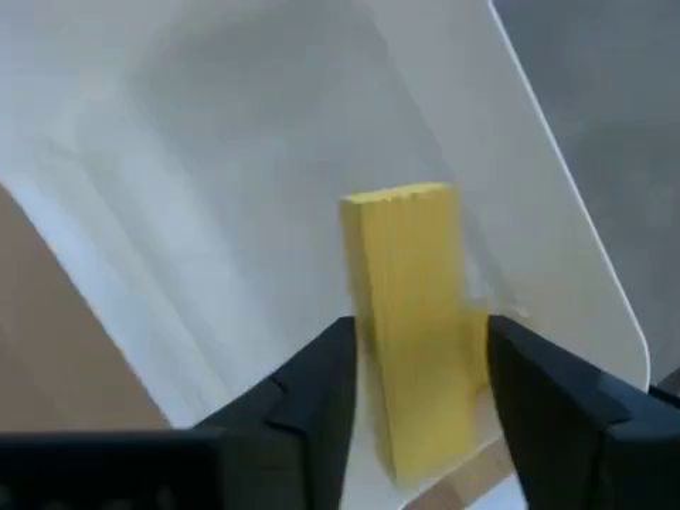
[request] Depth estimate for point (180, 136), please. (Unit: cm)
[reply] Measured from the camera, point (180, 136) is 18.8 cm away.
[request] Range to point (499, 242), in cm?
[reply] Looking through the camera, point (499, 242) is about 19.5 cm away.
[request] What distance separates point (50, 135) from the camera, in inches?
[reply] Along the camera's viewing axis, point (50, 135) is 7.1 in out.
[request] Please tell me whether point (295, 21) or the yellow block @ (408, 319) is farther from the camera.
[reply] When point (295, 21) and the yellow block @ (408, 319) are compared by camera distance, the farther is point (295, 21).
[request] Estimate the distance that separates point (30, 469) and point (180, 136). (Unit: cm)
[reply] The distance separating point (30, 469) and point (180, 136) is roughly 16.7 cm.
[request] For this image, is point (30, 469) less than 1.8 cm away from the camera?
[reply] no
